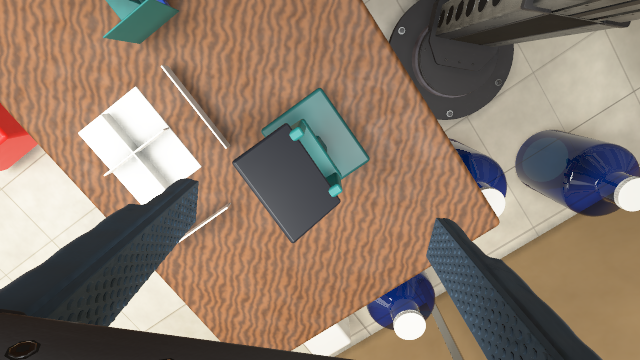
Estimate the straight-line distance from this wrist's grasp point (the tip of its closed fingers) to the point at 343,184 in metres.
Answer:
0.593

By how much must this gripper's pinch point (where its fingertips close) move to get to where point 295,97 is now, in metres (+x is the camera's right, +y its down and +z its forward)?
(-0.046, -0.185, 0.542)

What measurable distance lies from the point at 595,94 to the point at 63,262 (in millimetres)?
1886

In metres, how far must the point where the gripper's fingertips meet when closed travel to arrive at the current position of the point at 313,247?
0.643

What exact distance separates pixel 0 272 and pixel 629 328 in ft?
8.154

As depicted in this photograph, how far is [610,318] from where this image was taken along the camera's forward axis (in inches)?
47.03

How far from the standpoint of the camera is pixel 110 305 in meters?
0.120

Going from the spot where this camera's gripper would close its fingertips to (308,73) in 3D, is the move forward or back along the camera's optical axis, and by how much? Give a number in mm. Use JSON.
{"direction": "forward", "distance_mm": 529}

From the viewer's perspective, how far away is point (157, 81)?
0.741 metres

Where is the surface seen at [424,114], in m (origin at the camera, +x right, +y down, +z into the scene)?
(0.209, -0.131, 0.757)

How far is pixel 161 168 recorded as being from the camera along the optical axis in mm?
784

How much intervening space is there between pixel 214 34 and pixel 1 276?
1.798 metres

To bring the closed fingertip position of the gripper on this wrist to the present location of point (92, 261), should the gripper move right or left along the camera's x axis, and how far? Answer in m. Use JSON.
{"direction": "left", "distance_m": 0.065}

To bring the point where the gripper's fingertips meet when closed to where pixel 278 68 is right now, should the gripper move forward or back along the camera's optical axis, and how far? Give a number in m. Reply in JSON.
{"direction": "forward", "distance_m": 0.527}

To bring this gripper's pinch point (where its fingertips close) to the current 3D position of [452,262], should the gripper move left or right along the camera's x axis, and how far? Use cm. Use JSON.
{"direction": "right", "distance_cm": 6.4}

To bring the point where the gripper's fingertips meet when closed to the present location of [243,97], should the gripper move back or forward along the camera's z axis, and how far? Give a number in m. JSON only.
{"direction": "forward", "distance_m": 0.542}

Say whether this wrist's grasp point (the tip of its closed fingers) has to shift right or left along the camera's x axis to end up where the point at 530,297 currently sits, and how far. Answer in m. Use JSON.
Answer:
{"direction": "right", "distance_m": 0.077}

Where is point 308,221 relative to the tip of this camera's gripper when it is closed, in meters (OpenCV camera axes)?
(-0.016, 0.045, 0.395)

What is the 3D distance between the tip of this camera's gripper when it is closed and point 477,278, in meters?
0.088

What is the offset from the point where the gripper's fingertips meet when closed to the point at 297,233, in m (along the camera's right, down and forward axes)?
(-0.033, 0.063, 0.387)
